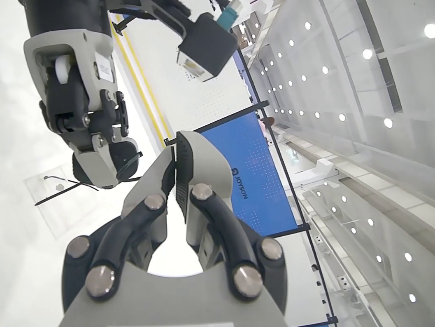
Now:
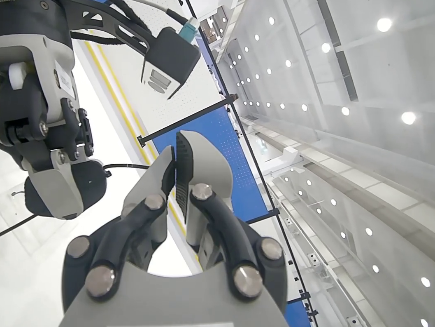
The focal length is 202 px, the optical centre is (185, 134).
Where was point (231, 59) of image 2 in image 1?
[263, 65]
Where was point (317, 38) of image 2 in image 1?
[358, 43]
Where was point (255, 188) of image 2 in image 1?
[284, 200]
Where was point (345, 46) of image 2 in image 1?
[389, 53]
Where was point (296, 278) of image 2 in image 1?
[324, 301]
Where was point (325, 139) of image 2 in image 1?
[364, 153]
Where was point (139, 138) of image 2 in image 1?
[166, 140]
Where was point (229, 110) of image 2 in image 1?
[259, 116]
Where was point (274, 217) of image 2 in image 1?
[304, 233]
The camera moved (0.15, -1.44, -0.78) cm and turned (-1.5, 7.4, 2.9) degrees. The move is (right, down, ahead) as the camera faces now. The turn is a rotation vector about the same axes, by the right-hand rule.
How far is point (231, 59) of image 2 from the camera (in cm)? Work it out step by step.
In image 1: (263, 65)
Lens distortion: small
Corrected for the turn = (263, 65) rotated by (1.5, -7.4, -2.9) degrees = (231, 59)
Disparity in x = 231 - 231 = 0 px, too small to triangulate
Depth by eye ~ 821.1 cm
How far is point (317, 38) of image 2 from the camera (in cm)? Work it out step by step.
In image 1: (358, 43)
Lens distortion: too large to triangulate
Depth by eye ~ 439.5 cm
